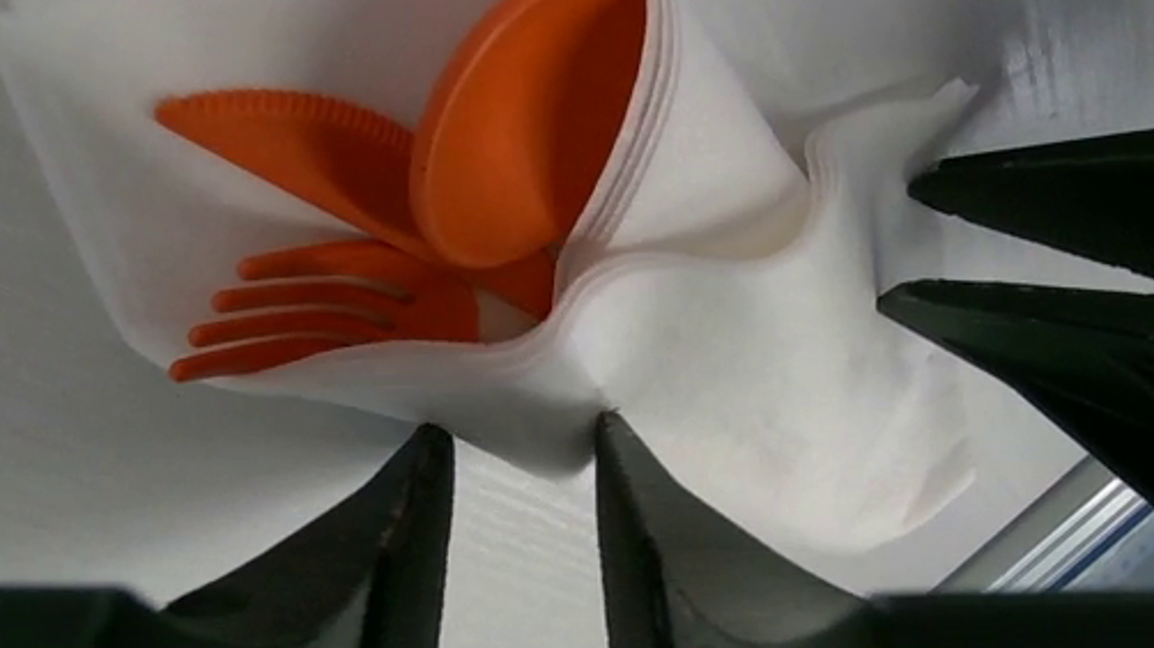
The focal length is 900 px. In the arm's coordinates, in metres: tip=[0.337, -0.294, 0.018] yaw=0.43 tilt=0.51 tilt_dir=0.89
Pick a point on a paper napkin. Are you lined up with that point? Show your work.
Paper napkin: at (706, 338)
Going straight down, the gripper lands at: (514, 423)
Offset right in the image ≈ 0.037 m
Offset up in the image ≈ 0.005 m
Image right, in the arm's axes = (cos(yaw), sin(yaw)) = (cos(0.43), sin(0.43)) = (0.909, 0.417)
Image up, in the arm's axes = (-sin(yaw), cos(yaw)) = (-0.417, 0.909)
Move = offset right × image right + offset up × image up = 0.037 × (0.909, 0.417) + 0.005 × (-0.417, 0.909) = (0.032, 0.020) m
Target = tip + move = (0.337, -0.294) + (0.032, 0.020) = (0.369, -0.274) m
Distance to move = √(0.032² + 0.020²) = 0.038 m
Lined up (within 0.02 m)? 0.038 ≥ 0.02, so no
